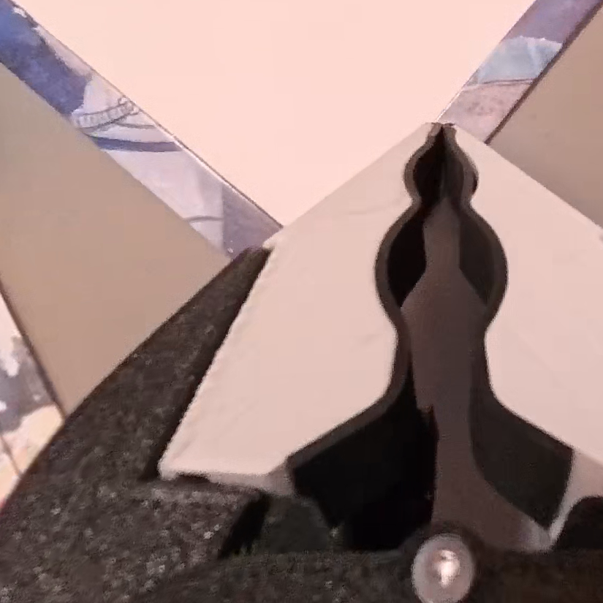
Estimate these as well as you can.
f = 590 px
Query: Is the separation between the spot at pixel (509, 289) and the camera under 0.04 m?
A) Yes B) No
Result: B)
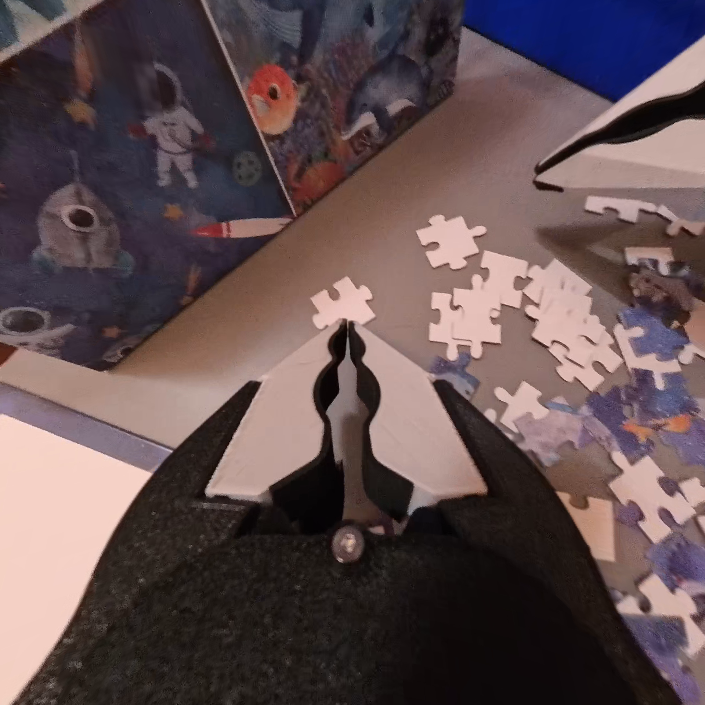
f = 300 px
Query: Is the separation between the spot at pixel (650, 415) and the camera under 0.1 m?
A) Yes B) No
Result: B)
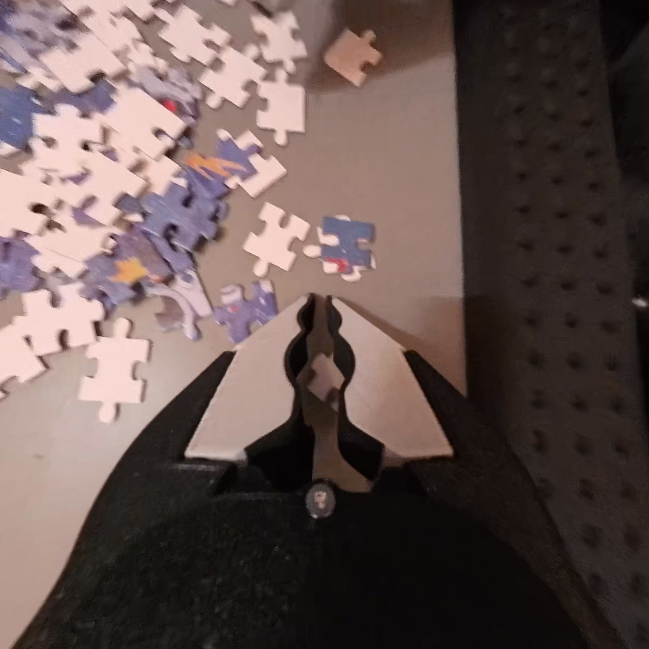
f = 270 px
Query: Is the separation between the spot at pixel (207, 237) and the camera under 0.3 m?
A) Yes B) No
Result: A)
